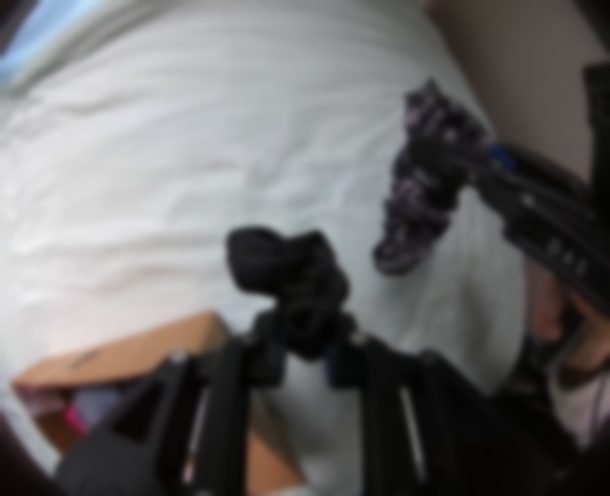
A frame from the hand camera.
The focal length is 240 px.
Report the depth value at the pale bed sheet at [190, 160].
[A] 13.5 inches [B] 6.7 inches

B

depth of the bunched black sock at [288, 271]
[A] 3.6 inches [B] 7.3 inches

A

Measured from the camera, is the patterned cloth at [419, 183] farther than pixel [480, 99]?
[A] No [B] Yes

A

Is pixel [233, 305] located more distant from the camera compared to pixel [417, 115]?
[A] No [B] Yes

B

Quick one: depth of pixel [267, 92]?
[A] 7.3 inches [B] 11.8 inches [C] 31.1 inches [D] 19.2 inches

A

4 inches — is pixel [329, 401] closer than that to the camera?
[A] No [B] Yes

A

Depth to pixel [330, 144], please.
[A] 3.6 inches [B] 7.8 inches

B

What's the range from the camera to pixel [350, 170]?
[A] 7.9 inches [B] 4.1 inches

A

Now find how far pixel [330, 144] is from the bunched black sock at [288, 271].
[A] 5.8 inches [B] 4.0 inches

A

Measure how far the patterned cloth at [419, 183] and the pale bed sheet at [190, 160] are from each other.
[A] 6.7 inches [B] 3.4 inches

A

